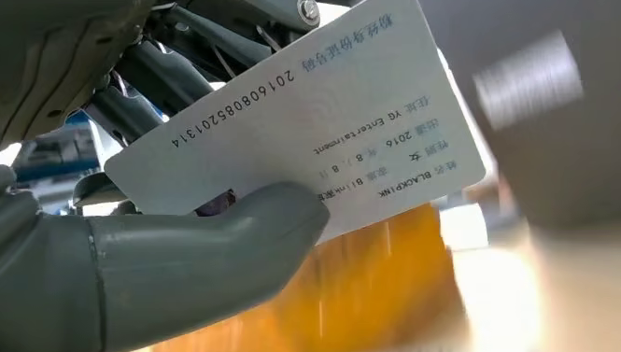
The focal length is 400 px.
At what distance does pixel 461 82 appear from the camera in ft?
1.110

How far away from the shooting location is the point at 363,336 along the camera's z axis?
0.737 feet

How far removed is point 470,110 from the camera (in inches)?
13.59

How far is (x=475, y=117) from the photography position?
1.135 ft
